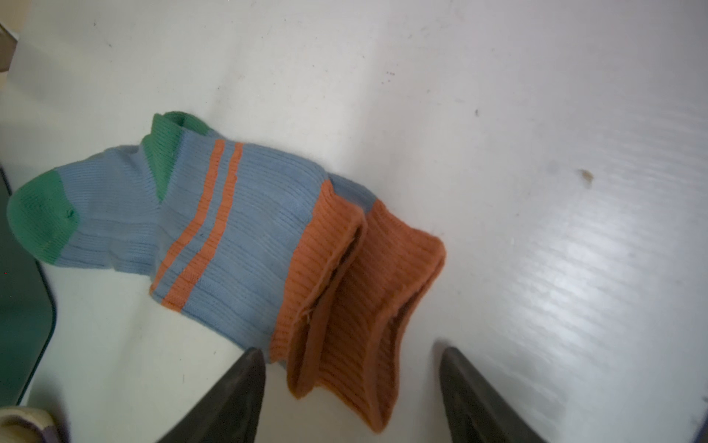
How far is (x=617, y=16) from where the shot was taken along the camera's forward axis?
88mm

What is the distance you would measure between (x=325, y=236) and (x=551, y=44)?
0.12 meters

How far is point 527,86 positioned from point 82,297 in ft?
1.11

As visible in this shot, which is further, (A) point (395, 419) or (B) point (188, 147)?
(B) point (188, 147)

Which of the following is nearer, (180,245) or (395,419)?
(395,419)

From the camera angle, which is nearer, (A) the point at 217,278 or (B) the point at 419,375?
(B) the point at 419,375

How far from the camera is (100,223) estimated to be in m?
0.19

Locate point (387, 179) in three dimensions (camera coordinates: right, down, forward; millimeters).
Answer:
(16, -18, 115)

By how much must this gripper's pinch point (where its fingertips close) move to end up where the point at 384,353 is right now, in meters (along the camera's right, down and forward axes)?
(0.013, 0.000, 0.007)

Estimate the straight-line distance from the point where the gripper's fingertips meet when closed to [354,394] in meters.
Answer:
0.02

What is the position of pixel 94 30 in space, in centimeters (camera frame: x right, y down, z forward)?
(-26.7, -18.4, 25.3)

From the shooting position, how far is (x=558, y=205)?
0.09 metres

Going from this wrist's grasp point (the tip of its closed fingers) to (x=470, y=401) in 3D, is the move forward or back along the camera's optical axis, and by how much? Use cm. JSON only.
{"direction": "back", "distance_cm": 2.3}

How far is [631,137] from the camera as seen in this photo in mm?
84

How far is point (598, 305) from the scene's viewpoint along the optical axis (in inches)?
3.26

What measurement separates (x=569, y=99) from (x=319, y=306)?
123 mm

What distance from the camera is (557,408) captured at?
84 millimetres

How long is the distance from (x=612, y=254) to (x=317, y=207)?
11.1 centimetres

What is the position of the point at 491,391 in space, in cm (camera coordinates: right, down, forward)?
(3.9, 4.5, 7.0)

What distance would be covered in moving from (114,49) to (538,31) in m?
0.34

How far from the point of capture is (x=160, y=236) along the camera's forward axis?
0.16m

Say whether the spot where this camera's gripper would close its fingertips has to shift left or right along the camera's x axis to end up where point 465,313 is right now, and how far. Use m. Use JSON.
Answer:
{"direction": "right", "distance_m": 0.045}

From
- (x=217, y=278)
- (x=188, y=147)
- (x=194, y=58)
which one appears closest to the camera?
(x=217, y=278)

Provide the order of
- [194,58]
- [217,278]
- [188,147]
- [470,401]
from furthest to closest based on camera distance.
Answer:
[194,58] > [188,147] > [217,278] > [470,401]

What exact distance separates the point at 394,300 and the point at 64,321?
11.78 inches

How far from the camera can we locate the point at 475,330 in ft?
0.31

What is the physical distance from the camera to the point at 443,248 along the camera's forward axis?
3.88 inches
